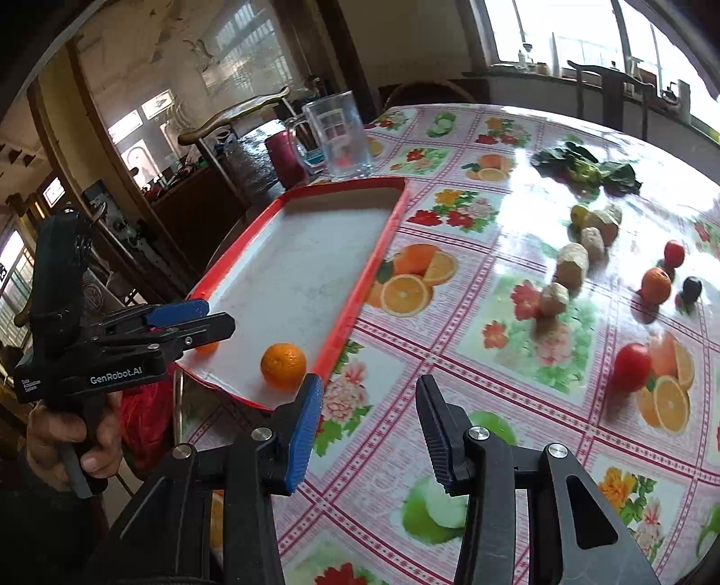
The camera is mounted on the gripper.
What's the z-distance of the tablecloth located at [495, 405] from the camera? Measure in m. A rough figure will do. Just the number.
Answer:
0.15
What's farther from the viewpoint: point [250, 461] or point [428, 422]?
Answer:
point [428, 422]
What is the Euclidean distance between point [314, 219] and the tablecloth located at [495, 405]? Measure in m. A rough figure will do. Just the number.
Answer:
0.32
